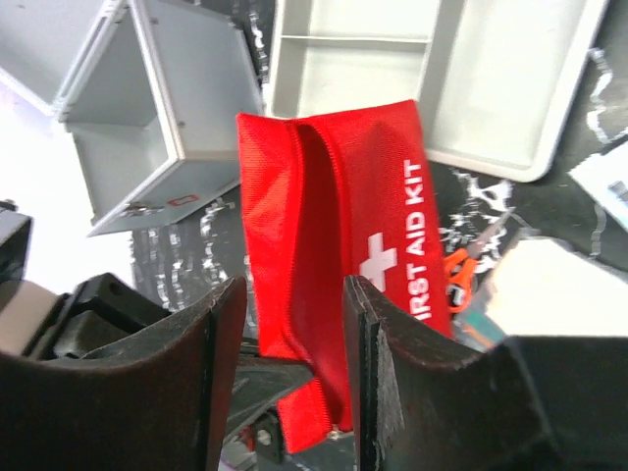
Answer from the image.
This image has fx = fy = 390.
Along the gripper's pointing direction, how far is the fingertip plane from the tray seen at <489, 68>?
16.3 centimetres

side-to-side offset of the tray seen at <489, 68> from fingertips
12.6 centimetres to the right

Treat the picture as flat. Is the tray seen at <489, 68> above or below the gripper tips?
above

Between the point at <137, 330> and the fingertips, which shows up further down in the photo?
the point at <137, 330>

